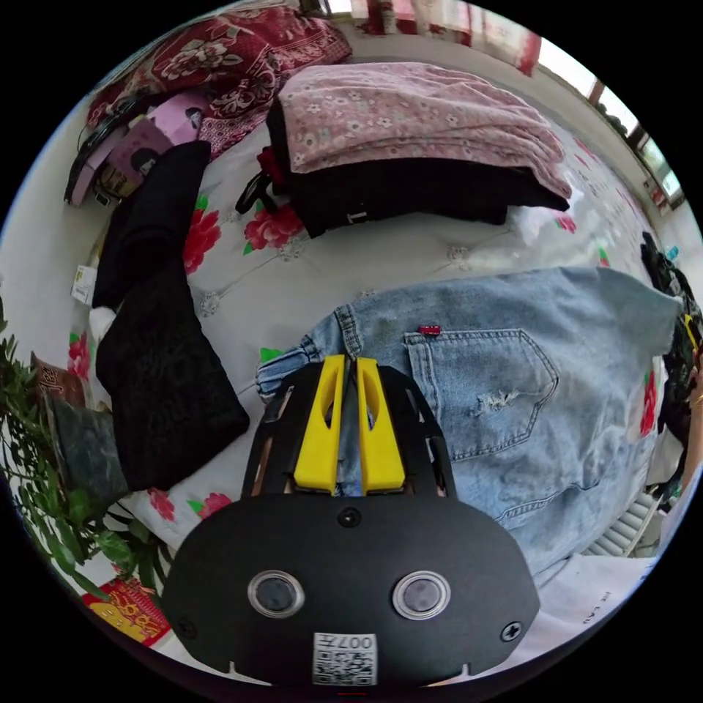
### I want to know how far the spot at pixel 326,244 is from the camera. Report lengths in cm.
22.5

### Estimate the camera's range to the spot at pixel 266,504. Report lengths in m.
0.047

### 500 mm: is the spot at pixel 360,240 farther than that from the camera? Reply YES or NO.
NO

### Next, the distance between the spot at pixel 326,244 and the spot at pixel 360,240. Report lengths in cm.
4.1

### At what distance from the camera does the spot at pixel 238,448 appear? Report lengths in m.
0.215

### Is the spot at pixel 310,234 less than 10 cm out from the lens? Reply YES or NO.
NO

